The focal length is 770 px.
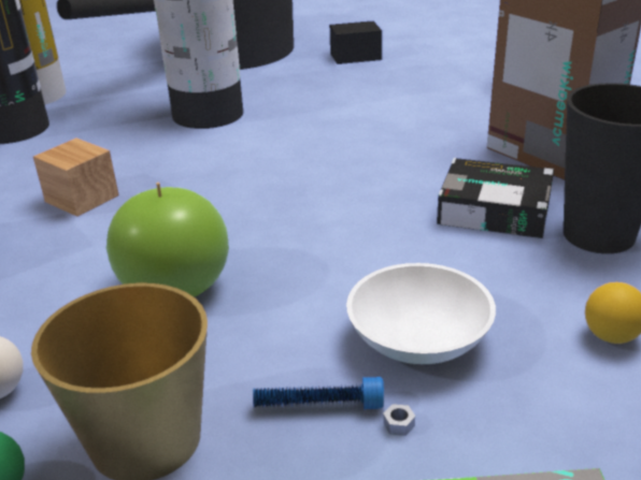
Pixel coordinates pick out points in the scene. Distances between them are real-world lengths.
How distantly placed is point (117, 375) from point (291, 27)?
0.646m

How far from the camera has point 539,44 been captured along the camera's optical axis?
0.656m

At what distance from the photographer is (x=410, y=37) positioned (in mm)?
1041

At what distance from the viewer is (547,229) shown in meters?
0.620

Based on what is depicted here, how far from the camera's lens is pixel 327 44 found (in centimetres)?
102.4

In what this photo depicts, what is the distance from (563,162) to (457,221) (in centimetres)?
13.1

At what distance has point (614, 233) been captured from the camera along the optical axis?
0.574m

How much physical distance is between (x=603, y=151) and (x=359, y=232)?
0.648ft

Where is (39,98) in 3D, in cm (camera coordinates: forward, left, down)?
(80.3, 28.5, -14.4)

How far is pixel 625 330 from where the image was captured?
47.6cm

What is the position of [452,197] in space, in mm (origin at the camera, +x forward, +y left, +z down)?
(614, -105, -34)

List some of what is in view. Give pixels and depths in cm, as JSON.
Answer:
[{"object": "box", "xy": [557, 52], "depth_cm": 64.5}, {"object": "cup", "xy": [125, 353], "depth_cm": 45.1}, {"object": "block", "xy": [355, 42], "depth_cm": 94.8}]

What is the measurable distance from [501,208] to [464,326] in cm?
13.6

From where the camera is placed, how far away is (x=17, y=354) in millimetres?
472

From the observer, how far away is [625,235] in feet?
1.893
